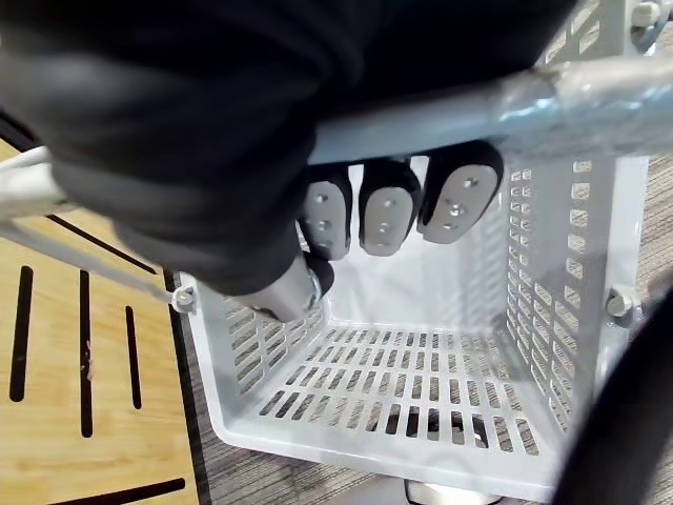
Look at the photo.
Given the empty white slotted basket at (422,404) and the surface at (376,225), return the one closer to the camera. The surface at (376,225), it seems.
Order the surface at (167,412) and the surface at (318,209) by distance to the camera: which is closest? The surface at (318,209), I think.
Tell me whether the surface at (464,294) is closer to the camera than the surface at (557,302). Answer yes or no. No.
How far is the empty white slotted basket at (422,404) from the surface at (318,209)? 9.2 inches
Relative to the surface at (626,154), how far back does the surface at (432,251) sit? About 11.5 inches.
